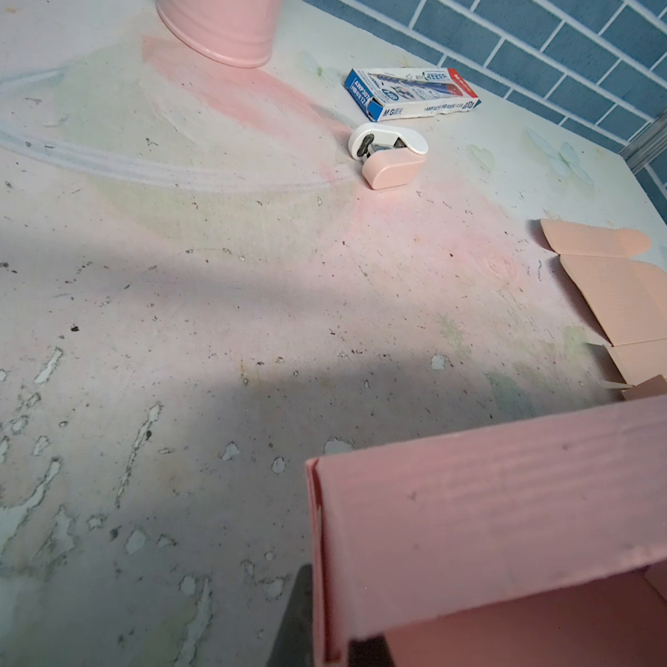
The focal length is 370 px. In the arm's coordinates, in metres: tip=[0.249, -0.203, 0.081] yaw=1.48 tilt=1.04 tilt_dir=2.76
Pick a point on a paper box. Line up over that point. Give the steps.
Paper box: pixel (660, 487)
Going straight down, the gripper lands at: (322, 581)
Error right in the picture ~ 0.058 m
Error up in the picture ~ 0.015 m
Picture right, in the arm's axes = (cos(yaw), sin(yaw)) = (cos(1.48), sin(1.48)) = (0.091, 0.996)
Picture up, in the arm's axes = (-sin(yaw), cos(yaw)) = (-0.996, 0.091)
Move = error right * picture right + error up * picture up = 0.058 * (0.091, 0.996) + 0.015 * (-0.996, 0.091) = (-0.010, 0.059) m
Target = tip + move = (0.249, -0.203) + (-0.010, 0.059) = (0.239, -0.144) m
Distance to move = sqrt((-0.010)**2 + 0.059**2) = 0.060 m
Lined up before moving (within 0.02 m)? 0.060 >= 0.02, so no
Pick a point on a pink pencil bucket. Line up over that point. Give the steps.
Pink pencil bucket: pixel (226, 29)
Going straight down, the gripper lands at: (322, 581)
Error right in the picture ~ -0.052 m
Error up in the picture ~ 0.343 m
Picture right, in the arm's axes = (cos(yaw), sin(yaw)) = (cos(1.48), sin(1.48)) = (0.091, 0.996)
Picture up, in the arm's axes = (-sin(yaw), cos(yaw)) = (-0.996, 0.091)
Move = error right * picture right + error up * picture up = -0.052 * (0.091, 0.996) + 0.343 * (-0.996, 0.091) = (-0.346, -0.021) m
Target = tip + move = (0.249, -0.203) + (-0.346, -0.021) = (-0.097, -0.224) m
Distance to move = sqrt((-0.346)**2 + (-0.021)**2) = 0.347 m
Lined up before moving (within 0.02 m)? 0.347 >= 0.02, so no
